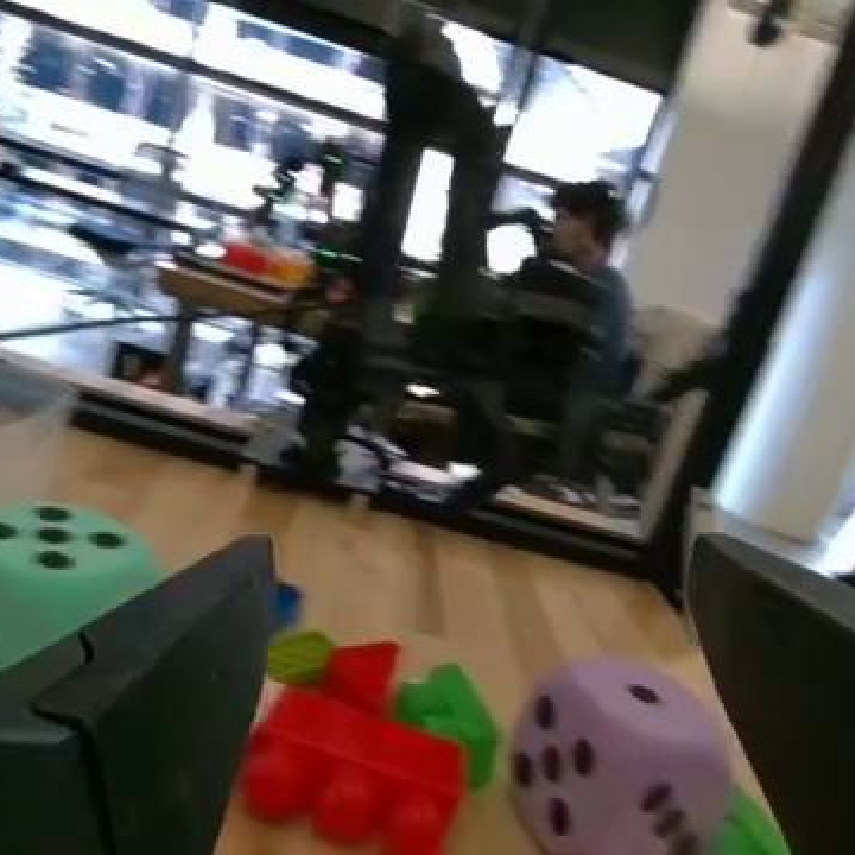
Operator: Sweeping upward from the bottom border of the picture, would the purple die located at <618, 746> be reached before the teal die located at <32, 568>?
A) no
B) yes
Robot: B
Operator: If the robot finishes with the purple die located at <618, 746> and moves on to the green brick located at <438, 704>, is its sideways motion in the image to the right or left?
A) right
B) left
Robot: B
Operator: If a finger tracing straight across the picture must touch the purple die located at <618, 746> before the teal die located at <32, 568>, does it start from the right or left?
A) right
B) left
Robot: A
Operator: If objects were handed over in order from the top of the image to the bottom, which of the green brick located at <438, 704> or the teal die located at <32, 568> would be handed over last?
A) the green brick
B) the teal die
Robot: A
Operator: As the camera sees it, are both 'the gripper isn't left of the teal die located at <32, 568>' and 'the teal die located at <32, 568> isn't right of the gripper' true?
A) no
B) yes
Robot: B
